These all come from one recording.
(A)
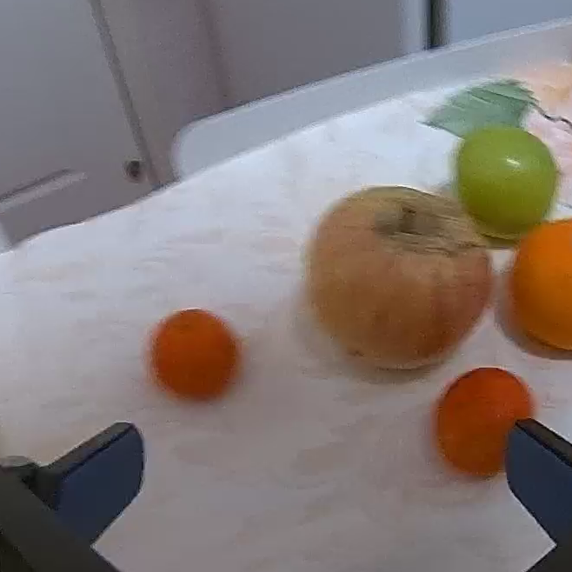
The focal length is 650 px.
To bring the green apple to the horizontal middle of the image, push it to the left.
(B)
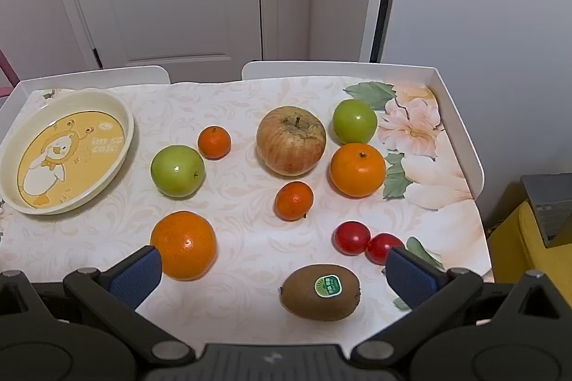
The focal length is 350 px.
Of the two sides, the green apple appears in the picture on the left.
